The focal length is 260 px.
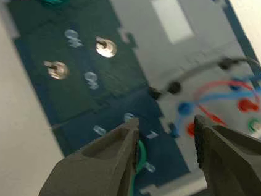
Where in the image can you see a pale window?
(173, 16)

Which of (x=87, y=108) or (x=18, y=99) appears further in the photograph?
(x=18, y=99)

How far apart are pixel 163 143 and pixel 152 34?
0.109 meters

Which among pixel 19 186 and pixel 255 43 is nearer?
pixel 255 43

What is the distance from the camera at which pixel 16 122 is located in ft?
1.207

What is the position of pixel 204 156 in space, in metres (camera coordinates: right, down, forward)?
(0.035, 0.028, 0.124)

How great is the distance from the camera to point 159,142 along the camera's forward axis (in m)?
0.263

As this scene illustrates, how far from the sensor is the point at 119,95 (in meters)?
0.265

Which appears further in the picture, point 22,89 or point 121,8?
point 22,89

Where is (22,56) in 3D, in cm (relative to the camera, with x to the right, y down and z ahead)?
(-10.9, -4.3, 27.3)

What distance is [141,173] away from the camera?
26.7 cm

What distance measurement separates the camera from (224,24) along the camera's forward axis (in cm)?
25.0

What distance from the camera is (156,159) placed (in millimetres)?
264

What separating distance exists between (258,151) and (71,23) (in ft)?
0.738

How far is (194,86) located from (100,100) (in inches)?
3.75

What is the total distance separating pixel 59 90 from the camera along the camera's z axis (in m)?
0.271

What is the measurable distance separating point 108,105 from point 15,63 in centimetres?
17.3

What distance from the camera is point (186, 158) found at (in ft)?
0.857
